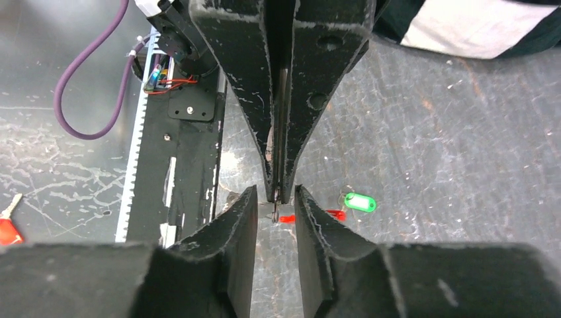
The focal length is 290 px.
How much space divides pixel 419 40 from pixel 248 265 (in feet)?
1.62

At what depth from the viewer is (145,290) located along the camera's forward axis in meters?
0.03

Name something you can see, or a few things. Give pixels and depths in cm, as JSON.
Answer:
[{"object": "green-headed key", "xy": [359, 202], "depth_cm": 42.7}, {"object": "red tag", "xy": [286, 218], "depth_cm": 41.5}]

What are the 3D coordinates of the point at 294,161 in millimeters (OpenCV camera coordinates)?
(8, 1, 144)

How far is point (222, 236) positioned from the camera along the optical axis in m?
0.08

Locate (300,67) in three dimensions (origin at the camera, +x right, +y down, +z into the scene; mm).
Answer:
(7, -31, 97)

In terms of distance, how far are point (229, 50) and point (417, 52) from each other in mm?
503

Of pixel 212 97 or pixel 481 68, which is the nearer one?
pixel 212 97

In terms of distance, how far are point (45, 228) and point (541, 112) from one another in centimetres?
79.7

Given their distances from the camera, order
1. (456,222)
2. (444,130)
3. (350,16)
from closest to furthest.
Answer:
(350,16) < (456,222) < (444,130)

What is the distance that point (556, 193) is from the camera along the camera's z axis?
0.46m

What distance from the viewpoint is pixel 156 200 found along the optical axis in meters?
0.40

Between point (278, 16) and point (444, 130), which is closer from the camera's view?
point (278, 16)

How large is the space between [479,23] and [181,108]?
0.45m

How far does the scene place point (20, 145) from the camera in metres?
0.41

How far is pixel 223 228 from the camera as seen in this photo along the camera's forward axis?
0.09 metres

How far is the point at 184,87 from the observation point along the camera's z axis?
0.44 metres

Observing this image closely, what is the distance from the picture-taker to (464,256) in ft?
0.11
